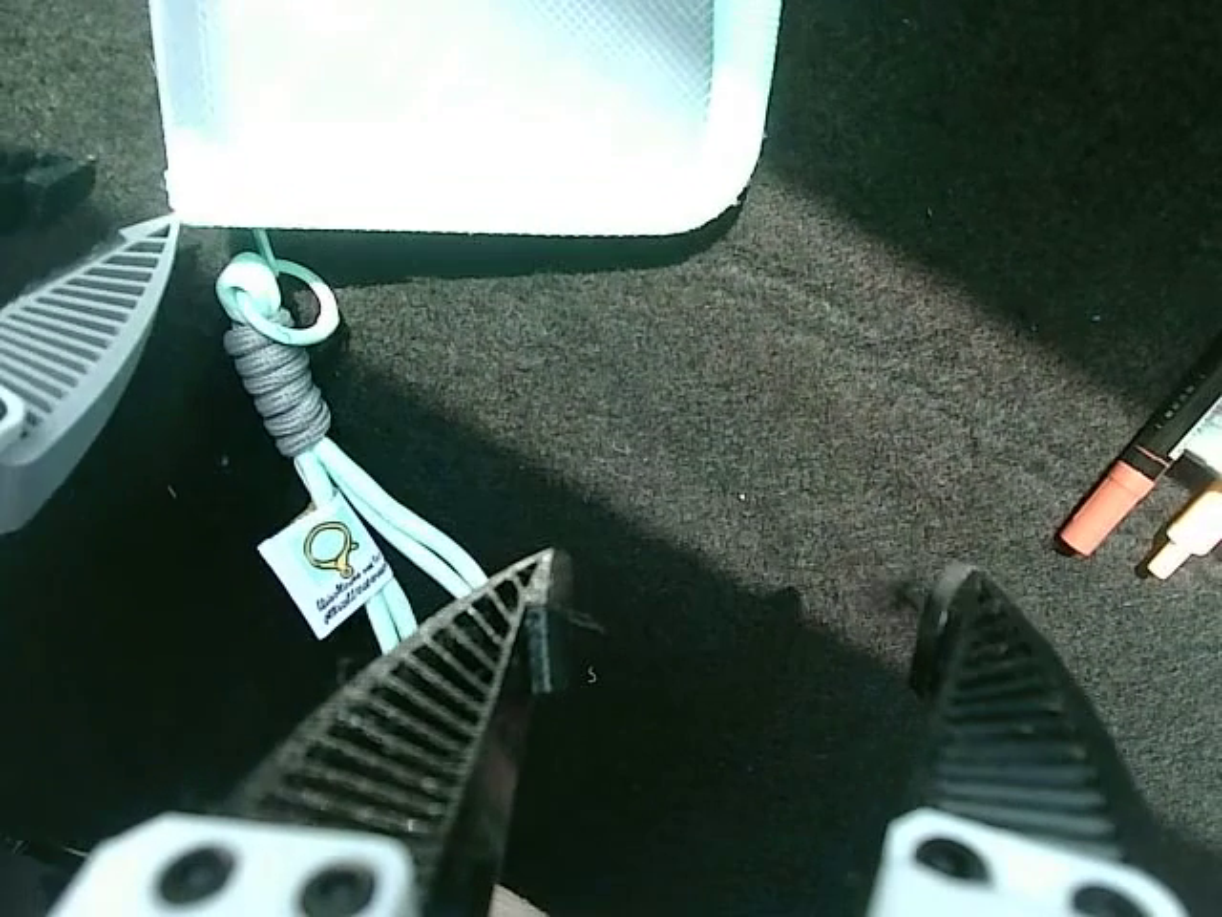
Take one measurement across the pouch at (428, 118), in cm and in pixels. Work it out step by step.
Real span ≈ 13.8 cm
Edge pixels: (163, 118), (764, 118)
Span in pixels = 764 - 163 = 601 px
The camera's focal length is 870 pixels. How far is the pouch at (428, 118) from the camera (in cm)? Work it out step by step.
Distance from the camera = focal length · real span / span in pixels = 870 · 13.8 / 601 = 20.0 cm
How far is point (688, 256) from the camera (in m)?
0.21
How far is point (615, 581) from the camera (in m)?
0.24
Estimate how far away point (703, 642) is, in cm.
24.8
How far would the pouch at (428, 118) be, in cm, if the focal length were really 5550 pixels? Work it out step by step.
Distance from the camera = focal length · real span / span in pixels = 5550 · 13.8 / 601 = 127.4 cm
